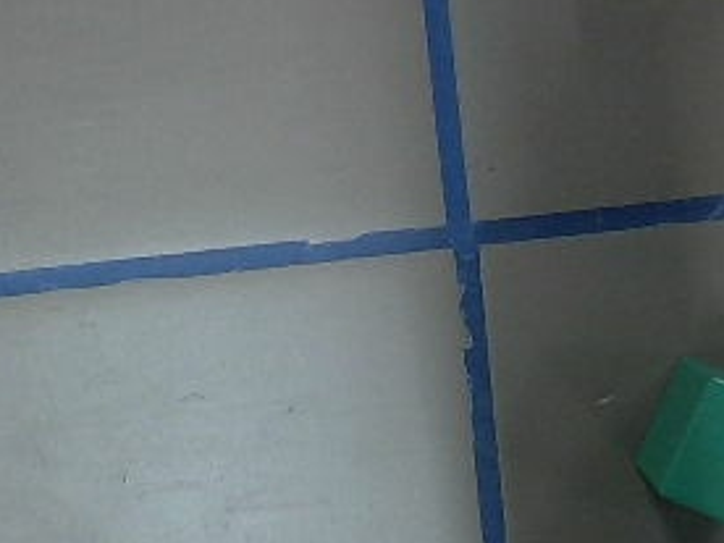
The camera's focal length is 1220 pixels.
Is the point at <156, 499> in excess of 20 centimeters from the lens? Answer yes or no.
Yes
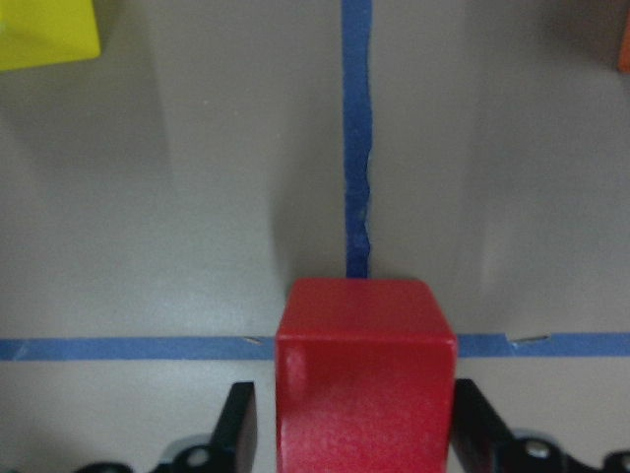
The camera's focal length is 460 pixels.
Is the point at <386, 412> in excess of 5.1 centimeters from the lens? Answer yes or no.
Yes
